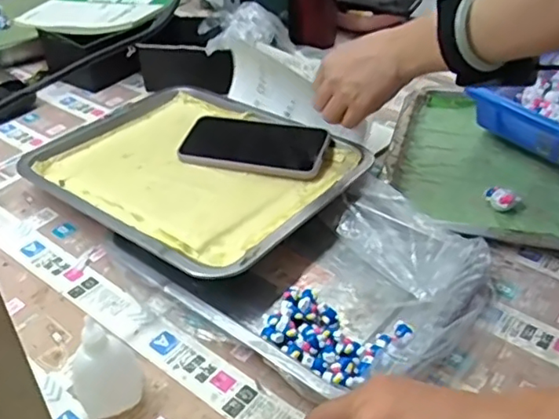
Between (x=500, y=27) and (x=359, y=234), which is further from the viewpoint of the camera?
(x=359, y=234)

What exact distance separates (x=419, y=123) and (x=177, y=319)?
374 mm

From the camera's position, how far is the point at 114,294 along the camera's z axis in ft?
1.72

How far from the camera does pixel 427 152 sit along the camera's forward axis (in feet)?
2.19

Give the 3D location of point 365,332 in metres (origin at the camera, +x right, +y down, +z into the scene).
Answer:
(0.070, 0.101, 0.488)

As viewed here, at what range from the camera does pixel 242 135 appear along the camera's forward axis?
0.66 meters

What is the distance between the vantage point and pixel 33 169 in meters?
0.62

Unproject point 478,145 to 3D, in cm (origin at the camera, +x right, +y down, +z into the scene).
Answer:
(22.2, -7.2, 66.8)

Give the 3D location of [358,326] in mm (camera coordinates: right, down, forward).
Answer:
(66, 97, 494)

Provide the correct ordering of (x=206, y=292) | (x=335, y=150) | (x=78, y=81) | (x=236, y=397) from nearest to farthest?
(x=236, y=397) → (x=206, y=292) → (x=335, y=150) → (x=78, y=81)

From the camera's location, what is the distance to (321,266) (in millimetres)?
548

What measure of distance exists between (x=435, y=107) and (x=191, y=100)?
0.978 ft

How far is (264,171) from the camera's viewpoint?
0.62 m

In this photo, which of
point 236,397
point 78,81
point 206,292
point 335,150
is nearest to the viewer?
point 236,397

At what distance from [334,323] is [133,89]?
499 millimetres

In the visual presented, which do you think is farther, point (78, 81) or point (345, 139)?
point (78, 81)

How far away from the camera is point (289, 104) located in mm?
692

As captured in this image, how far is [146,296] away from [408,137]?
342 millimetres

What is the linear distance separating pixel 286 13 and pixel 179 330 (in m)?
0.54

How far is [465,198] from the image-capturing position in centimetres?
60.5

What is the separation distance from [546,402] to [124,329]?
0.33 metres

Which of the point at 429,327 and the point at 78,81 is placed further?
the point at 78,81

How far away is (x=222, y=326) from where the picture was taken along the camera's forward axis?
46.9 centimetres
